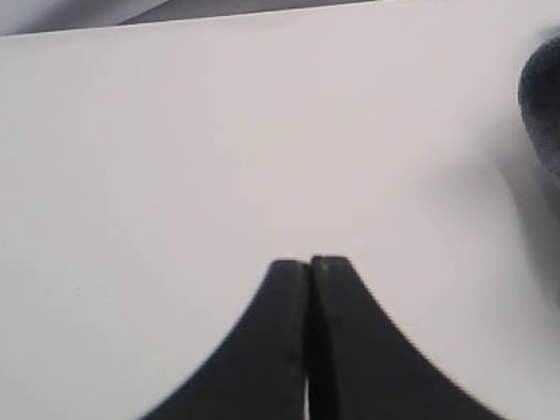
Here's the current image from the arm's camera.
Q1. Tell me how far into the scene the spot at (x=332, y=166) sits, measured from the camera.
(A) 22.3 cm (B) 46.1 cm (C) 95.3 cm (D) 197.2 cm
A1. B

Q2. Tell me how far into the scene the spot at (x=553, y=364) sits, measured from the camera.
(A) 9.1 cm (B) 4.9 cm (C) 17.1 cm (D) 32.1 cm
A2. D

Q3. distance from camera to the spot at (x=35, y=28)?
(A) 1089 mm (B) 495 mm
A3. A

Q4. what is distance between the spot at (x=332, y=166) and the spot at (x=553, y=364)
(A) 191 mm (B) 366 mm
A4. A

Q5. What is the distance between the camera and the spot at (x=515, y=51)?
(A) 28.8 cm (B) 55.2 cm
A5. B

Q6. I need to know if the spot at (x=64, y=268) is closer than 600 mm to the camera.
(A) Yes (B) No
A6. A

